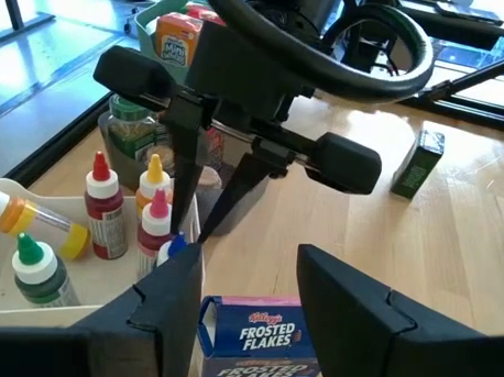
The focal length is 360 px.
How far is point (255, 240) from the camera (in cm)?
41.6
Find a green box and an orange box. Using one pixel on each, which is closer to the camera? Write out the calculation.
Green box: pixel (426, 151), depth ~ 44.6 cm
Orange box: pixel (179, 28), depth ~ 53.6 cm
Comparison: 44.6 < 53.6
Closer: green box
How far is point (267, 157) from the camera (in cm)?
22.0
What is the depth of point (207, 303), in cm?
21.9
